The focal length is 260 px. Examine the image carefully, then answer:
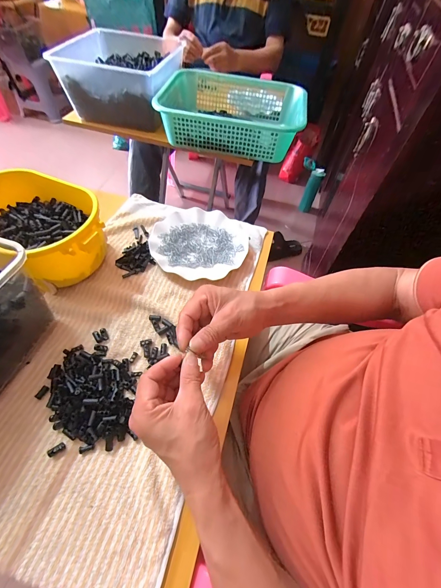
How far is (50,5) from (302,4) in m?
1.669

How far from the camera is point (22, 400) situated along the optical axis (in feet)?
1.061

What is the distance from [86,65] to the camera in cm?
69.6

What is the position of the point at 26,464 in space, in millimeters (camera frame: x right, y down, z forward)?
(-234, 207, 285)

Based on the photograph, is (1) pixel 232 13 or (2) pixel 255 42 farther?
(2) pixel 255 42

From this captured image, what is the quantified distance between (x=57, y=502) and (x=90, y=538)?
5.5 cm

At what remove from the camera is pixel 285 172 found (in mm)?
1621

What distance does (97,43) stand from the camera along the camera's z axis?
865mm

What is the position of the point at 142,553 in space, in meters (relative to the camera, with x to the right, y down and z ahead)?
(-0.083, 0.275, 0.245)

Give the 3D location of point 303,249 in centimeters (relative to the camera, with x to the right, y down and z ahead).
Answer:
(40.7, -21.0, 129.5)

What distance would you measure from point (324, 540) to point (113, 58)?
4.100 feet

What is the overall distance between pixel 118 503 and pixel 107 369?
0.534 ft

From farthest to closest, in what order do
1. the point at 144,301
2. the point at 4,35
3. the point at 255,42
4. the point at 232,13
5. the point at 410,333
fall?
the point at 4,35
the point at 255,42
the point at 232,13
the point at 144,301
the point at 410,333

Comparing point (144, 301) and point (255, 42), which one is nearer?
point (144, 301)

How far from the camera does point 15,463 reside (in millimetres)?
286

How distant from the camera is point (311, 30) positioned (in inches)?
55.38

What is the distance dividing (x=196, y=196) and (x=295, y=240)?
0.608 m

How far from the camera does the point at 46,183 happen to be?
19.42 inches

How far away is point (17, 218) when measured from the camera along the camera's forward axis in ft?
1.488

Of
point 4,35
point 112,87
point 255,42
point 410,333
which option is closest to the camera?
point 410,333

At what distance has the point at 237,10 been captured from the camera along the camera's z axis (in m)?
1.172

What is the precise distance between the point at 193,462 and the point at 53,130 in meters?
2.628
